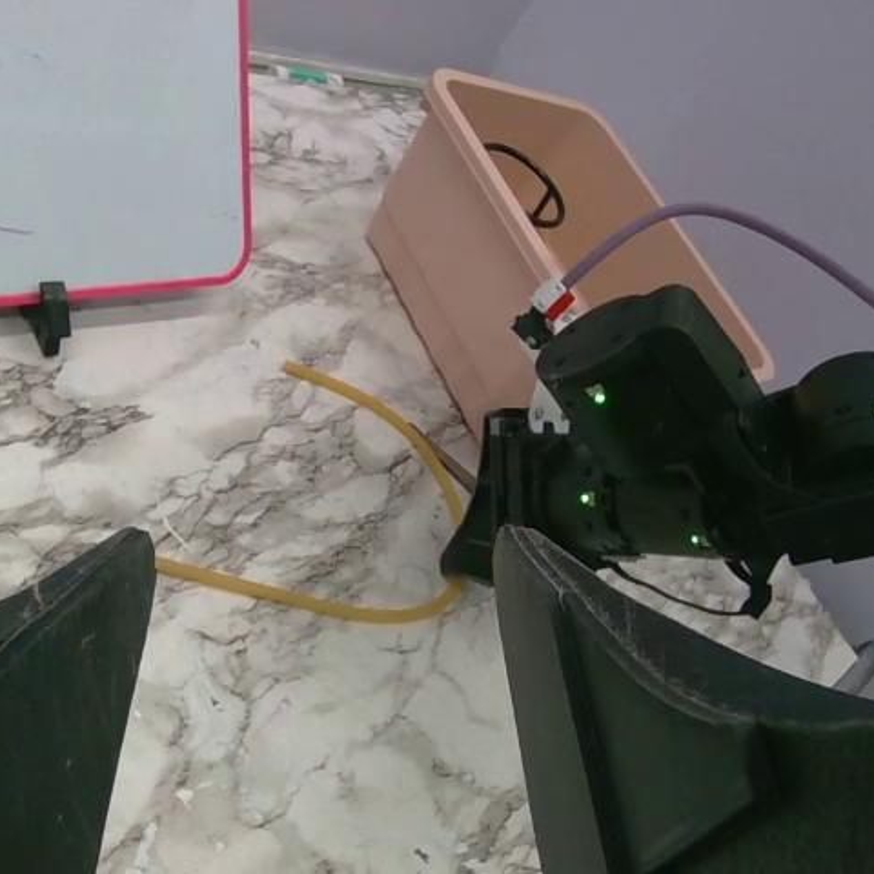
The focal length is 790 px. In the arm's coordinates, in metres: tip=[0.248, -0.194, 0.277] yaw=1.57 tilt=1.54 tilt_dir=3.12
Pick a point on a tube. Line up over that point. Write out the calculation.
Tube: at (345, 610)
Spot straight below the gripper: (42, 829)
Offset right in the image ≈ 0.140 m
Offset up in the image ≈ 0.131 m
Image right, in the arm's axes = (cos(yaw), sin(yaw)) = (cos(1.57), sin(1.57)) = (0.001, 1.000)
Image up, in the arm's axes = (-sin(yaw), cos(yaw)) = (-1.000, 0.001)
Move = offset right · image right + offset up · image up = 0.140 · (0.001, 1.000) + 0.131 · (-1.000, 0.001) = (-0.131, 0.140) m
Target = tip + move = (0.248, -0.194) + (-0.131, 0.140) = (0.117, -0.054) m
Length of the move = √((-0.131)² + 0.140²) = 0.192 m
Lined up to begin with (within 0.02 m)? 0.192 ≥ 0.02, so no
